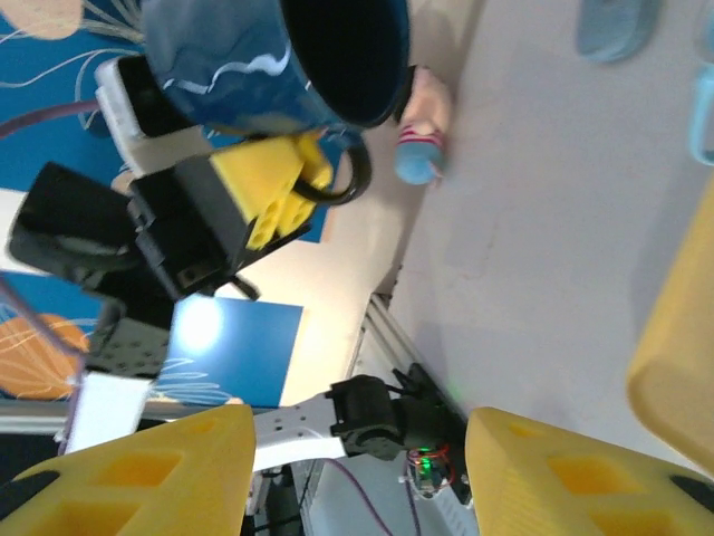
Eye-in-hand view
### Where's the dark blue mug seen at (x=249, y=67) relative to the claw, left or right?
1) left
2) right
1

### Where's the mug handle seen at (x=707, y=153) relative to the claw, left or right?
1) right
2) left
1

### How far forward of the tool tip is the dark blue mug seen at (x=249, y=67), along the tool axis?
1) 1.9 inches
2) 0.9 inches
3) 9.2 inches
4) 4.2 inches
4

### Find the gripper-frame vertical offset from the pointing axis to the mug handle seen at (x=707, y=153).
0.4 inches up

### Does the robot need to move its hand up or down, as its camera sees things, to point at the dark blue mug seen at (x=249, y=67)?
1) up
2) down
1

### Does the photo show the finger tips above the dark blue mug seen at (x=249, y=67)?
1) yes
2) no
2

